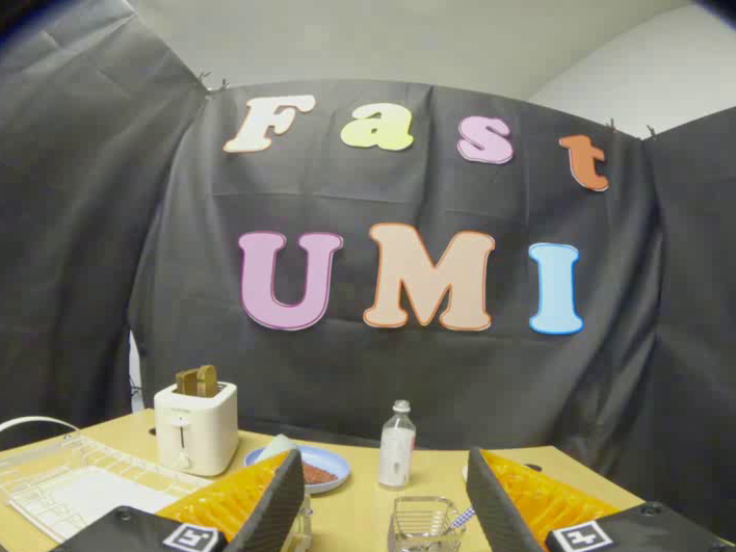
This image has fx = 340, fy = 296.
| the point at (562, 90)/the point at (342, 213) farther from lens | The point at (562, 90) |
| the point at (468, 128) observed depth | 108.8 cm |
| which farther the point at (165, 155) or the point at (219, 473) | The point at (165, 155) |
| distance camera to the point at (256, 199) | 100.8 cm |
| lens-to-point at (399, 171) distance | 103.3 cm |
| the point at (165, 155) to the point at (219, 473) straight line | 118.0 cm |
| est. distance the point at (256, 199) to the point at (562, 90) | 231.1 cm |
